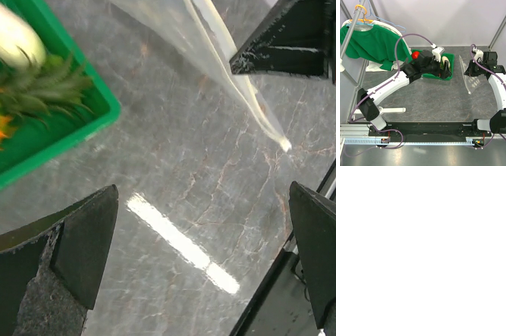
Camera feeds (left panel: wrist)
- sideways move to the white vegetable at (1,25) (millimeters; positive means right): -220
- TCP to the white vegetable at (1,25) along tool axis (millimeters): 231
